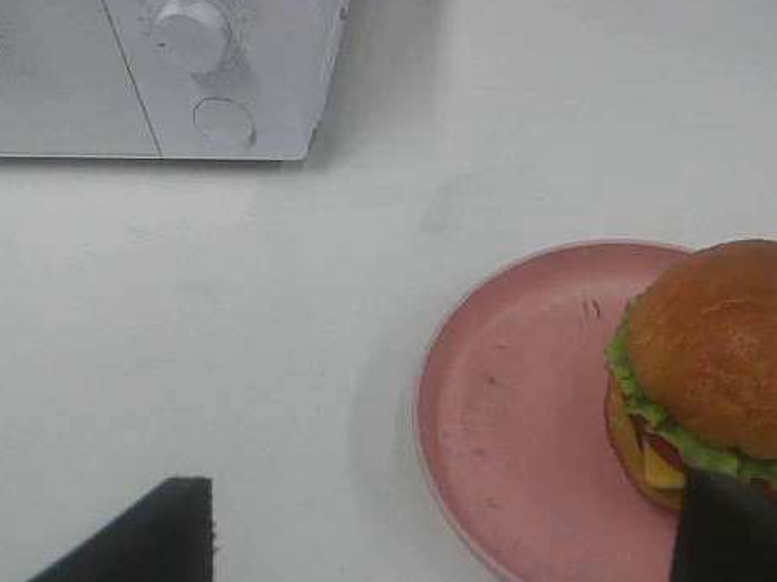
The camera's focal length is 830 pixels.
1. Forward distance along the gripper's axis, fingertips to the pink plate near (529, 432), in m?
Counting only the direction the gripper points, the pink plate near (529, 432) is ahead of the jaw tips by 0.254 metres.
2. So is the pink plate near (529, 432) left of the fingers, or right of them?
In the photo, the pink plate near (529, 432) is found to the right of the gripper.
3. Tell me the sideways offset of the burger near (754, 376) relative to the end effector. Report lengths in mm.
Relative to the jaws, the side-to-side position of the burger near (754, 376) is 119 millimetres right.
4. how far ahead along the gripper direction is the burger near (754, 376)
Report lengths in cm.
Along where the gripper points, the separation between its tips and the burger near (754, 376) is 17.8 centimetres.
